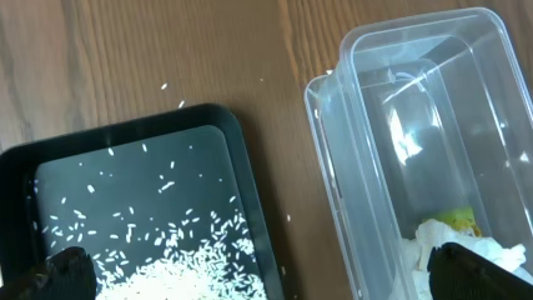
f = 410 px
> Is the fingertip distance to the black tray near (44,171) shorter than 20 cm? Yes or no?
no
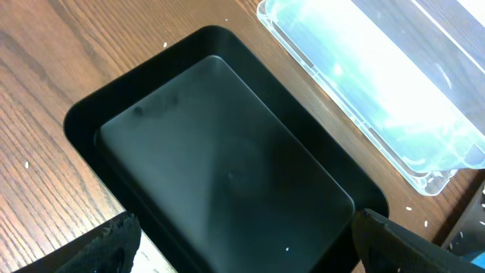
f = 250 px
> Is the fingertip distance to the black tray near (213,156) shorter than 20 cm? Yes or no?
yes
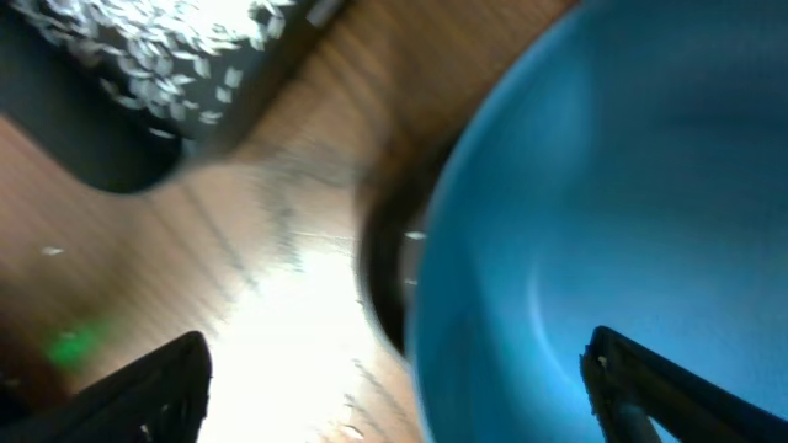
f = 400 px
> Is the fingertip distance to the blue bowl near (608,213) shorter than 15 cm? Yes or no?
yes
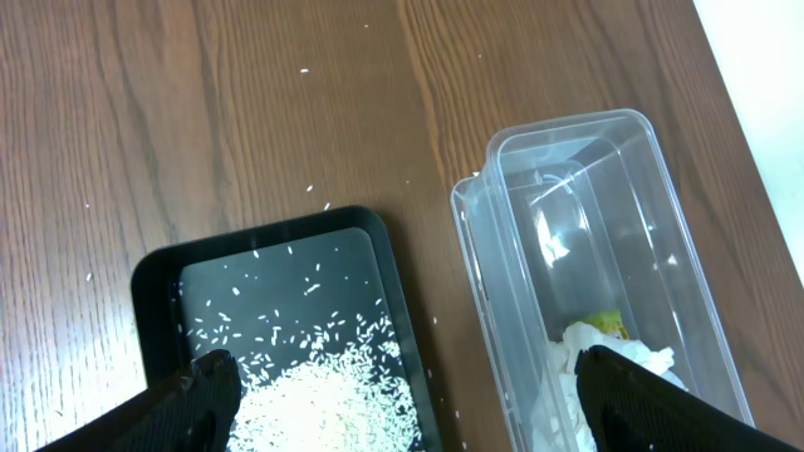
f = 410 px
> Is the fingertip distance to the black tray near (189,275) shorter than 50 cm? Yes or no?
yes
